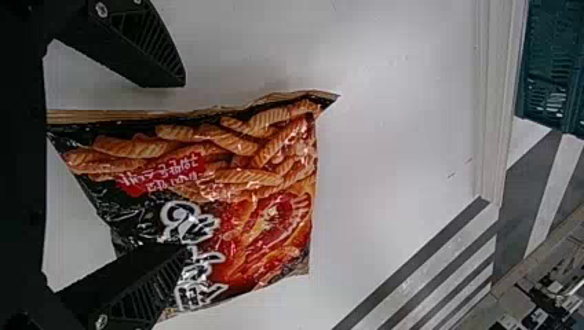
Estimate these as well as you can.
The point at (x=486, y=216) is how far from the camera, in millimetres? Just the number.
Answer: 3048
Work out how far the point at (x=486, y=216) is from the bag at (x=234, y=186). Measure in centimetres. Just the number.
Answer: 351.4
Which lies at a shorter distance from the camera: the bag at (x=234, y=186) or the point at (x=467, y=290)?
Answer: bag at (x=234, y=186)
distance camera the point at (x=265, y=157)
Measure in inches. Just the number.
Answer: 7.8
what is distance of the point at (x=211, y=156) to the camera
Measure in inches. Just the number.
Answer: 7.3
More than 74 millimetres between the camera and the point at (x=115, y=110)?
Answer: Yes
